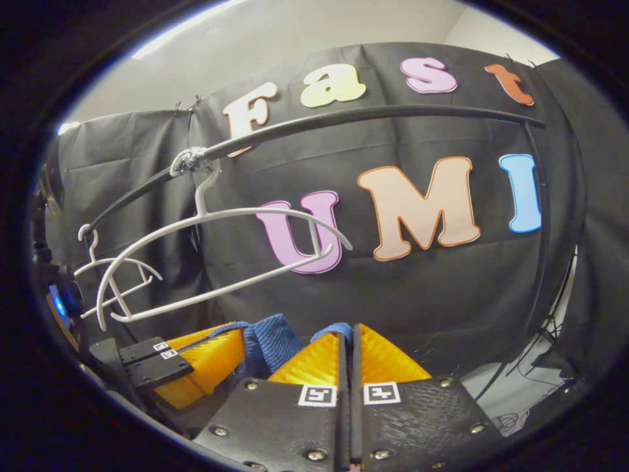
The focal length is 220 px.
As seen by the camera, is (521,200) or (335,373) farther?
(521,200)

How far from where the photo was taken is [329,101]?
0.593 metres

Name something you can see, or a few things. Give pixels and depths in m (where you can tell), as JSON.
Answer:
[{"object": "black curved rail", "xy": [384, 113], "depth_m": 0.182}, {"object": "bare white hanger", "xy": [240, 211]}, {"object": "garment", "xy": [270, 341]}]

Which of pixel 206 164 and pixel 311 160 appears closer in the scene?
pixel 206 164

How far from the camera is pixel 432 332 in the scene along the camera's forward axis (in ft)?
1.982

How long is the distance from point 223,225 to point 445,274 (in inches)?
32.99

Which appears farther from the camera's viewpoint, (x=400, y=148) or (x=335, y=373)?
(x=400, y=148)

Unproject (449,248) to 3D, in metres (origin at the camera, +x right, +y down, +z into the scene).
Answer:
(0.409, 0.042, 0.549)

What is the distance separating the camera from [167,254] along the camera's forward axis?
0.671 meters

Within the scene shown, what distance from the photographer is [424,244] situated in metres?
0.573

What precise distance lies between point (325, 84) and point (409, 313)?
38.74 inches

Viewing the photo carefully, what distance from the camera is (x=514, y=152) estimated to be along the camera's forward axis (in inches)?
15.09

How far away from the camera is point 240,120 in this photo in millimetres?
730

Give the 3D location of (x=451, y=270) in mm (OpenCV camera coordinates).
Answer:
(428, 125, 556)

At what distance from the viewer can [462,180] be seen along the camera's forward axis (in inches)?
19.30

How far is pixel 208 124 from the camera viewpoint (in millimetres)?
806

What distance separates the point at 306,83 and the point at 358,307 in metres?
0.970

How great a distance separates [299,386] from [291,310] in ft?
2.424
